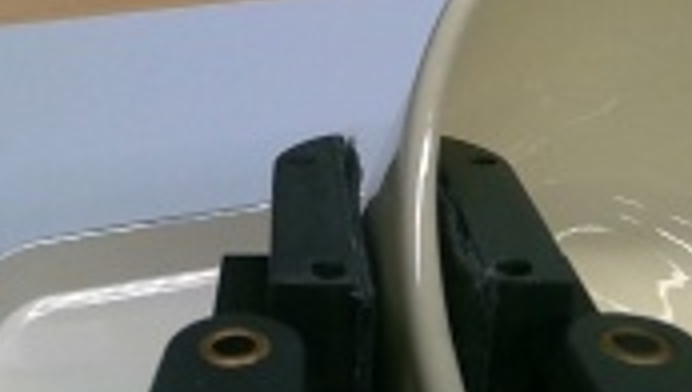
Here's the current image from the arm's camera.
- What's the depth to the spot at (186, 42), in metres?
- 0.344 metres
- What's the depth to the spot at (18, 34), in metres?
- 0.339 metres
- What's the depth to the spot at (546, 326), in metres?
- 0.073 metres
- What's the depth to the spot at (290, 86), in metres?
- 0.332 metres
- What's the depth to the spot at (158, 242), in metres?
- 0.259 metres
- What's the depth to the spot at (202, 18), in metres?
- 0.355 metres
